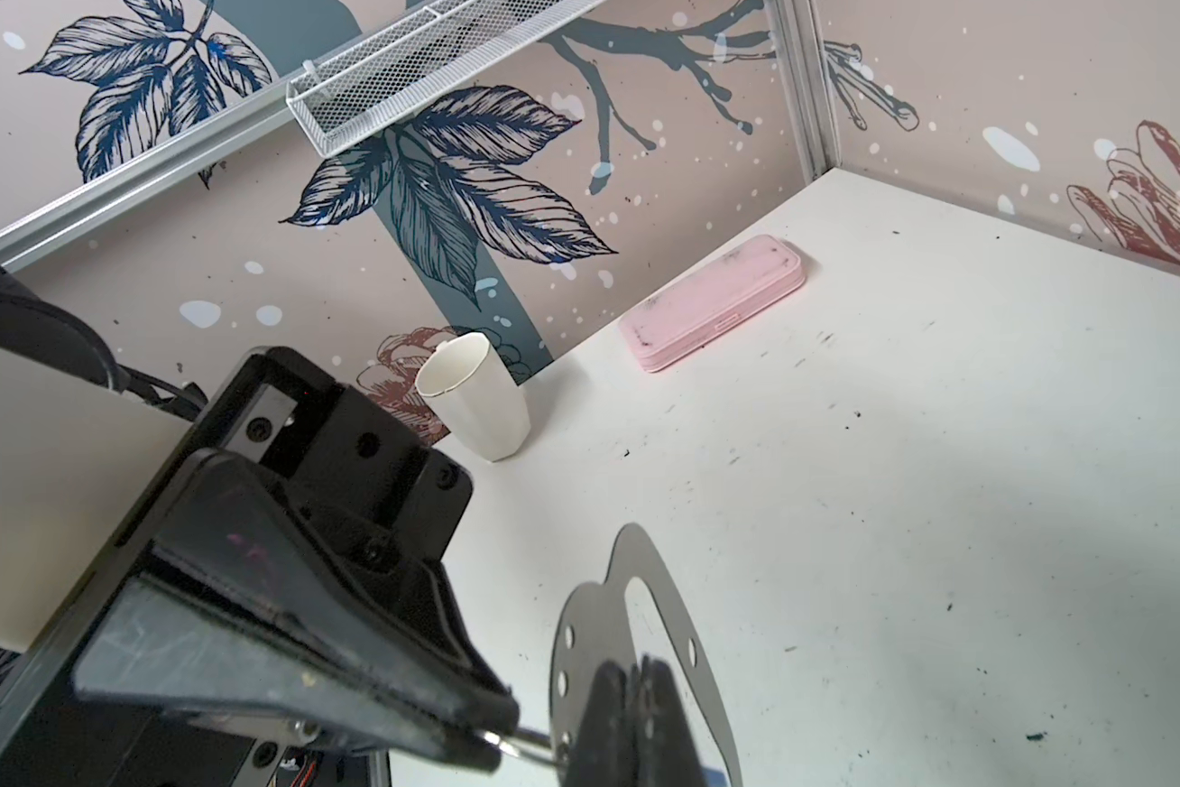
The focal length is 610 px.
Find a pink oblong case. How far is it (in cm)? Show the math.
Location: (754, 275)
Opposite edges: (631, 348), (793, 252)
Apparent size = √((793 − 631)² + (348 − 252)²) = 188 px
True size ≈ 20.1 cm
Distance from the camera = focal length × true size / apparent size = 610 × 20.1 / 188 = 65.2 cm
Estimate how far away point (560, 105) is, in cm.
70.1
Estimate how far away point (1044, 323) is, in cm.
50.6
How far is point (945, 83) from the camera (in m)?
0.637
